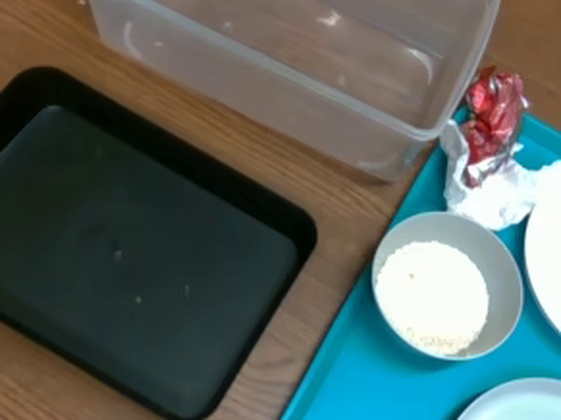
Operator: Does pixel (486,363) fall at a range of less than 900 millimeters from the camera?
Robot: Yep.
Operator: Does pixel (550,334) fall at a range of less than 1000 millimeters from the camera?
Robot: Yep.
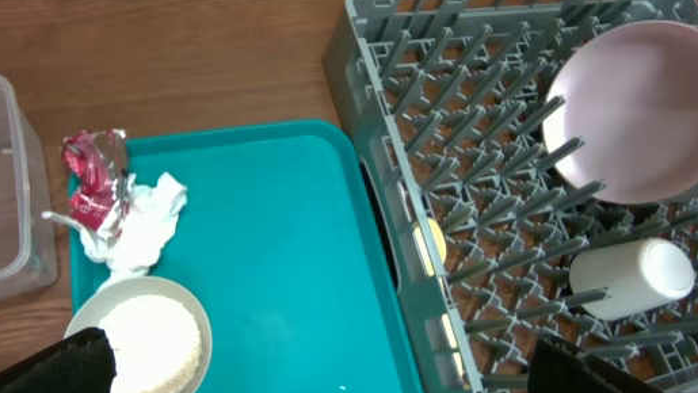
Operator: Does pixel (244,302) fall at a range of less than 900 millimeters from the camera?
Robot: Yep.
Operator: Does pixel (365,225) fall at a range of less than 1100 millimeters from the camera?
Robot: Yep.
